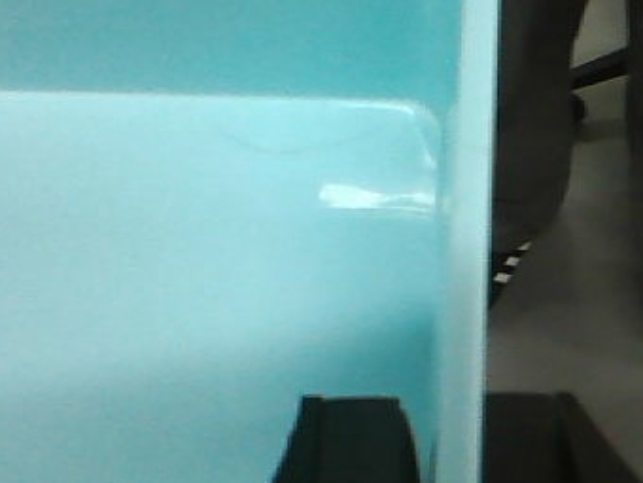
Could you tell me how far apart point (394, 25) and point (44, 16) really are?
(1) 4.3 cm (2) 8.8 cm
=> (2)
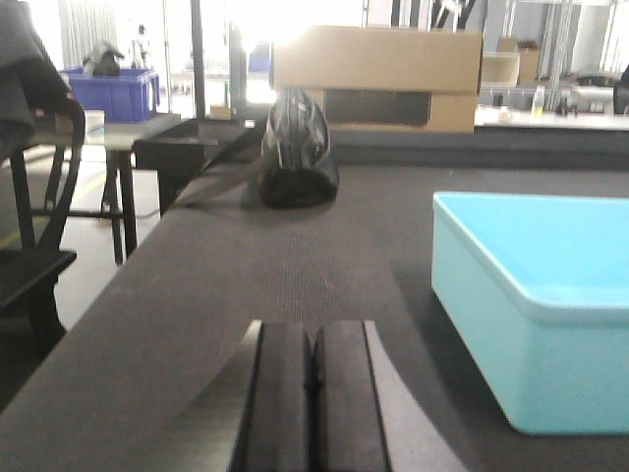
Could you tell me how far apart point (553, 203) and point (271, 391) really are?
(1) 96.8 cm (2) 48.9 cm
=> (2)
